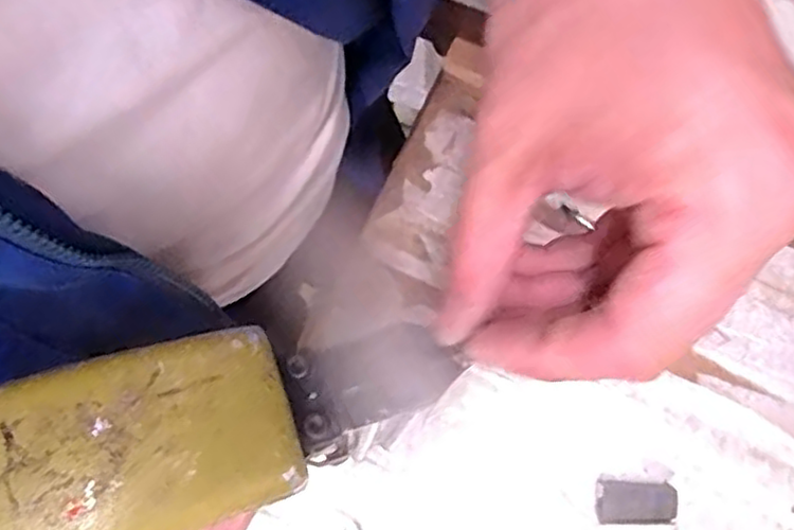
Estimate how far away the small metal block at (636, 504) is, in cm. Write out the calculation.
Opposite edges: (595, 501), (678, 503)
Real size ≈ 4.8 cm
Apparent size = √((678 − 595)² + (503 − 501)²) = 83 px
Focal length ≈ 720 px
Depth = focal length × real size / apparent size = 720 × 4.8 / 83 = 41.6 cm
